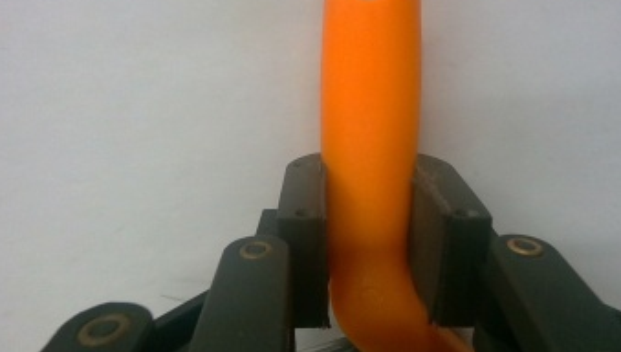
Q1. Tell me the distance from the viewpoint to the spot at x=8, y=182. Measure in cm. Roughly is fine.
A1. 15 cm.

Q2. Tell me the distance from the viewpoint to the spot at x=52, y=186. Measure in cm. Roughly is fine.
A2. 14 cm.

Q3. Tell me the distance from the viewpoint to the spot at x=427, y=182. Measure in cm. Roughly is fine.
A3. 8 cm.

Q4. Tell me the distance from the viewpoint to the spot at x=21, y=351. Measure in cm. Roughly is fine.
A4. 13 cm.

Q5. Tell me the distance from the viewpoint to the spot at x=119, y=151. Measure in cm. Roughly is fine.
A5. 14 cm.

Q6. Tell me the distance from the viewpoint to the spot at x=218, y=257. Measure in cm. Roughly is fine.
A6. 12 cm.

Q7. please estimate depth for the spot at x=44, y=248
Measure in cm. Roughly is fine.
A7. 14 cm.

